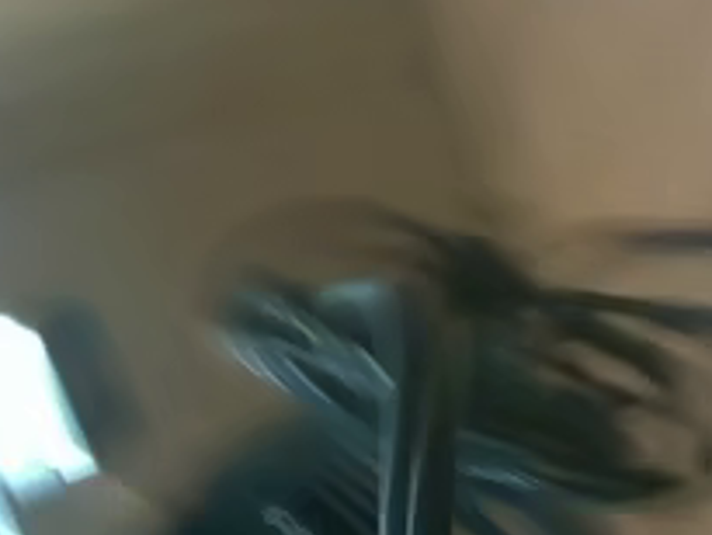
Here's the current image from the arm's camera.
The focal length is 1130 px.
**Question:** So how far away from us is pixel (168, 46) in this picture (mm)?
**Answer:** approx. 1000 mm

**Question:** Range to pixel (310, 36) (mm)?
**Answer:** approx. 992 mm

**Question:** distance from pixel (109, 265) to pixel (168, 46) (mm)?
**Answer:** approx. 200 mm

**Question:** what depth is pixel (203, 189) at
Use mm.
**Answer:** approx. 983 mm

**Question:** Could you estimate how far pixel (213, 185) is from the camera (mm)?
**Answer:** approx. 983 mm

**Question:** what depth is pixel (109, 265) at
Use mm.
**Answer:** approx. 983 mm

